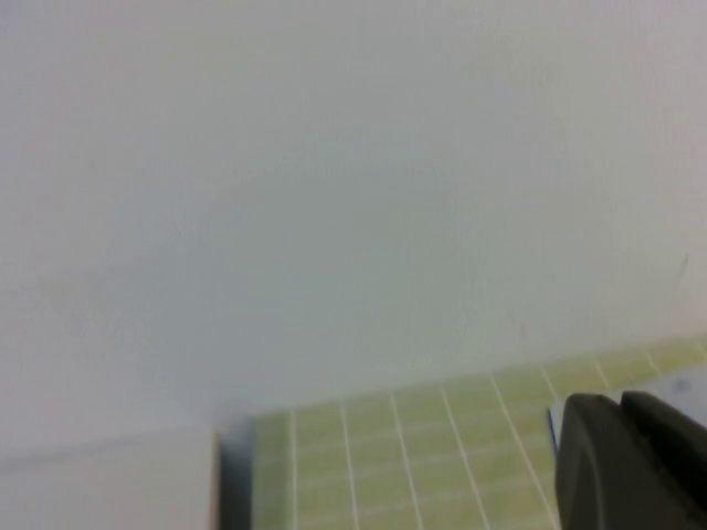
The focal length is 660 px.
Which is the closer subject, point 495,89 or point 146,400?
point 495,89

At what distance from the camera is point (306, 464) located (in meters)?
0.62

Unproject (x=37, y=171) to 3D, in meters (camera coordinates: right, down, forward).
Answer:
(-0.245, -0.081, 0.529)

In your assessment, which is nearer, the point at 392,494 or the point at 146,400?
the point at 392,494

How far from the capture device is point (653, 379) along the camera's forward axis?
2.117 ft

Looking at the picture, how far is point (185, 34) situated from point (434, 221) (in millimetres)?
258

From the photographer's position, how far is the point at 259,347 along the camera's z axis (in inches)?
25.54

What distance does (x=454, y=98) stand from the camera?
21.35 inches

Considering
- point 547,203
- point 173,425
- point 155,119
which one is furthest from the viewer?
point 173,425

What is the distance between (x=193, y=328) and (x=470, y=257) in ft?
0.88

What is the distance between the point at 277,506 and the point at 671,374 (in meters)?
0.38

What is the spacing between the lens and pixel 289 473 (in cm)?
61.1

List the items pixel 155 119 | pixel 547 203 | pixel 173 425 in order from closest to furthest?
pixel 155 119 → pixel 547 203 → pixel 173 425

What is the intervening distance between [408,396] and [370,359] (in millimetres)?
54

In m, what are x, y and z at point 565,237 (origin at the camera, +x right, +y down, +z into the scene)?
(0.202, -0.034, 0.629)

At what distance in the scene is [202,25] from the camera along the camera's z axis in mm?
495

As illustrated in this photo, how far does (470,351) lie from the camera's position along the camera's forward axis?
0.69 metres

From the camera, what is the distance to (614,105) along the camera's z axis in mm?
565

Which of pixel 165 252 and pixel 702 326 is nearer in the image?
pixel 165 252

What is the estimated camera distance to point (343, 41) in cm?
51.1

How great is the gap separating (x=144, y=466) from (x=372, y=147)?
375mm

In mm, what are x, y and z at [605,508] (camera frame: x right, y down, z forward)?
(31, 29, 82)

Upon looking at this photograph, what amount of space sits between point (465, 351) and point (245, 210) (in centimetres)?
27.5
